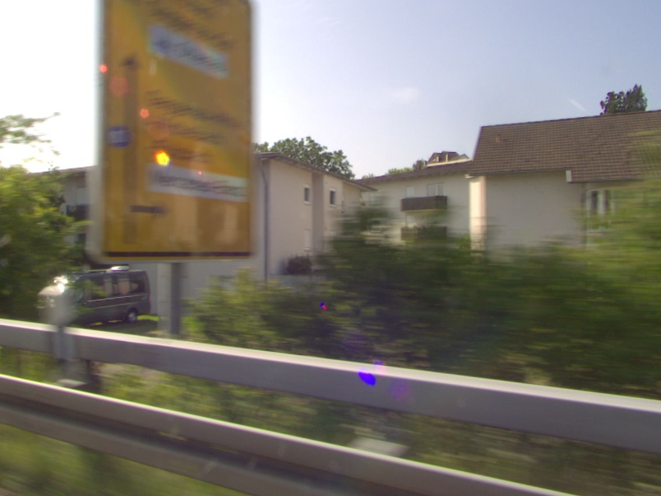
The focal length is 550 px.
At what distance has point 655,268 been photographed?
4.16m

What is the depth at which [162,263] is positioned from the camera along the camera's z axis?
5099 mm

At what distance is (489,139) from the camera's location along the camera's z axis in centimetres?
3005

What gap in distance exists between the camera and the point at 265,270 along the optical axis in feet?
95.3

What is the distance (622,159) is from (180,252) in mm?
24634

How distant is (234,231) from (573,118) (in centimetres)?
2859

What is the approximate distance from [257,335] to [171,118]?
2.79m

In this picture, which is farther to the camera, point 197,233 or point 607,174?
point 607,174

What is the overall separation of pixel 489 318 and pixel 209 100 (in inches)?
136

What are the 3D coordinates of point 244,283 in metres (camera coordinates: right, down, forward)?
(-4.67, 1.85, 29.45)

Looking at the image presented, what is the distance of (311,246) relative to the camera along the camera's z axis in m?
34.6

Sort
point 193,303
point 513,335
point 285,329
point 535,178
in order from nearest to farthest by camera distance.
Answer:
1. point 513,335
2. point 285,329
3. point 535,178
4. point 193,303

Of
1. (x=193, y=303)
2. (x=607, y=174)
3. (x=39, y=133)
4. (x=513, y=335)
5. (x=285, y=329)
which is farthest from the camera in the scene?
(x=193, y=303)

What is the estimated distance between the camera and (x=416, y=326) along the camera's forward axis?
4836 millimetres

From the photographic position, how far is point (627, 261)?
4843 millimetres

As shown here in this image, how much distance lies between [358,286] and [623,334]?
2.04 m

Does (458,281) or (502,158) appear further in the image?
(502,158)

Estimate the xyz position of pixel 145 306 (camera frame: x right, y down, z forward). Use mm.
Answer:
(-9215, 2798, 26461)

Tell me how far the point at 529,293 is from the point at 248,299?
25.9 m

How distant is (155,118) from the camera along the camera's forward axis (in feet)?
16.4

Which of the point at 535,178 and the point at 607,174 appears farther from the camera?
the point at 535,178

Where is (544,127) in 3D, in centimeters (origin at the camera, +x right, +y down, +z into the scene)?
(1094, -607, 3029)

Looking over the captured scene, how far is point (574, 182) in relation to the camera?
79.8 feet
